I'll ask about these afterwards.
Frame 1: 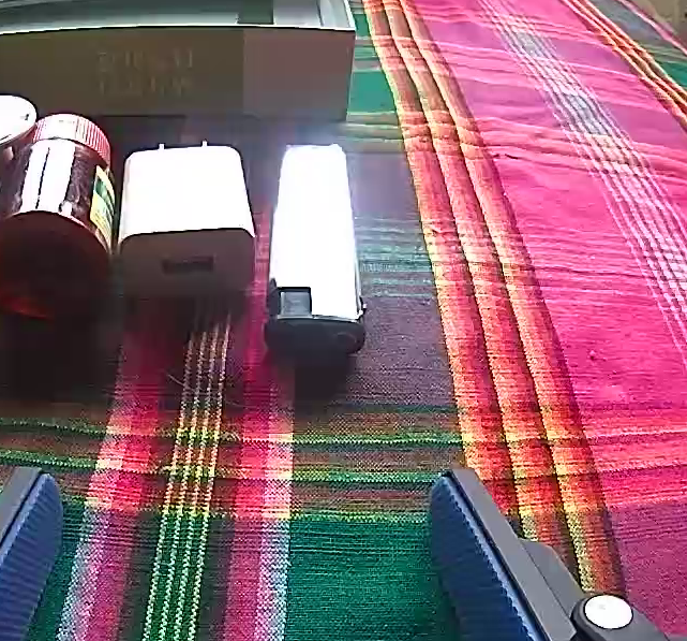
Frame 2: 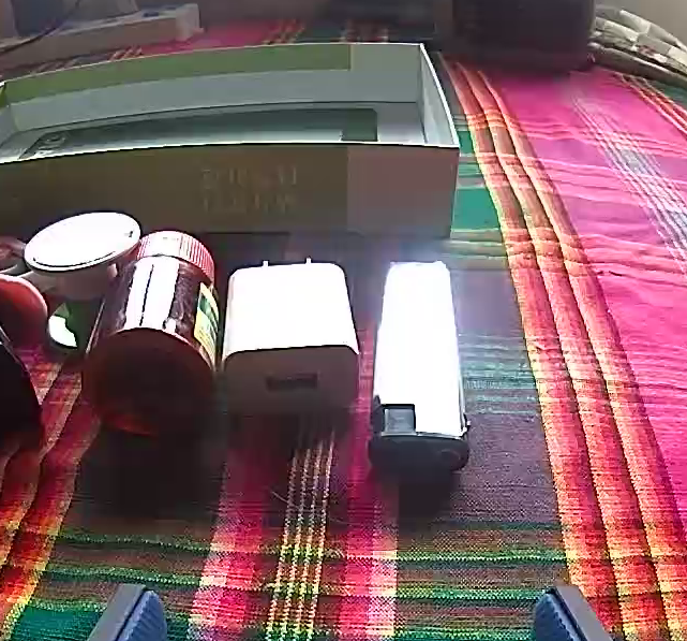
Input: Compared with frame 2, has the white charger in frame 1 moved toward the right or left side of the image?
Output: left
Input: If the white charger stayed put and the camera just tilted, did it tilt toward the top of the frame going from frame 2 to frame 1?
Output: no
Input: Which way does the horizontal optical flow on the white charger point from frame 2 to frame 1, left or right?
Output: left
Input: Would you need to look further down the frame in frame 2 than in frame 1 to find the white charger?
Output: yes
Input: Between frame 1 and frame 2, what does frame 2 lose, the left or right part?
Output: right
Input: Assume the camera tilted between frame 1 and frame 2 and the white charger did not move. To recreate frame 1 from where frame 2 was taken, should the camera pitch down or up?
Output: down
